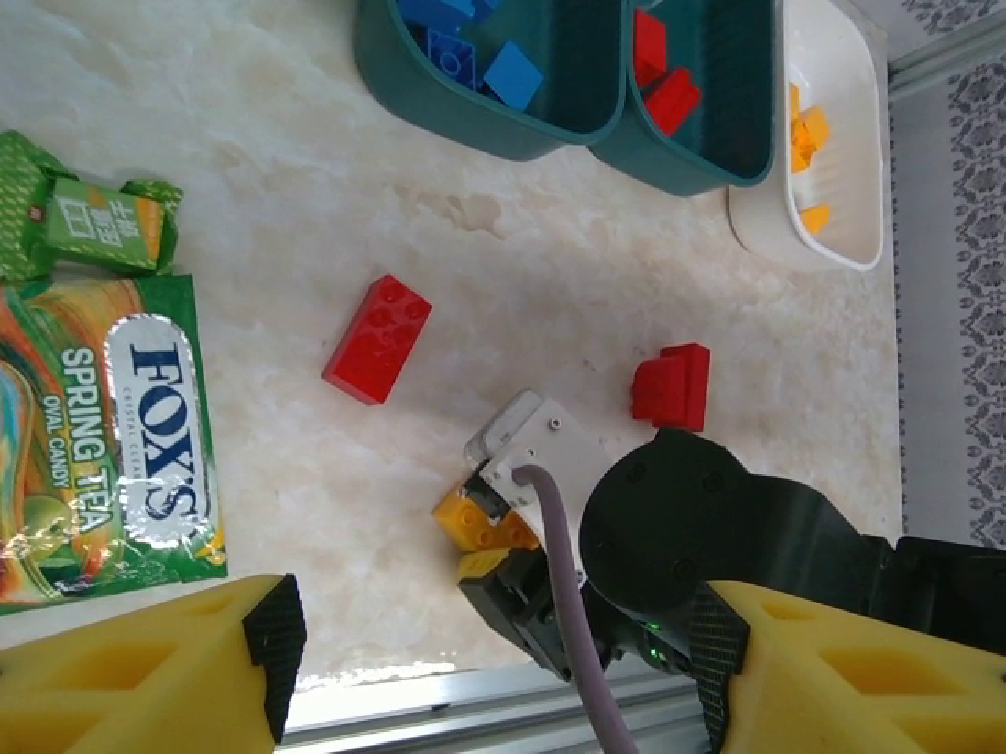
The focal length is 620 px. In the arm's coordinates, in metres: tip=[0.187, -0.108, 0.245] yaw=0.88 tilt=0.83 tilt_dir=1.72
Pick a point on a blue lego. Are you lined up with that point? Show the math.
Blue lego: at (514, 79)
Spot straight below the gripper: (202, 511)
Gap right in the image ≈ 0.156 m
Gap up in the image ≈ 0.254 m
Image right, in the arm's axes = (cos(yaw), sin(yaw)) = (cos(0.88), sin(0.88)) = (0.637, 0.771)
Image up, in the arm's axes = (-sin(yaw), cos(yaw)) = (-0.771, 0.637)
Move = gap right × image right + gap up × image up = 0.156 × (0.637, 0.771) + 0.254 × (-0.771, 0.637) = (-0.096, 0.282) m
New position = tip + move = (0.187, -0.108) + (-0.096, 0.282) = (0.091, 0.174) m
Length of the move = √((-0.096)² + 0.282²) = 0.298 m
Lined up (within 0.02 m)? 0.298 ≥ 0.02, so no
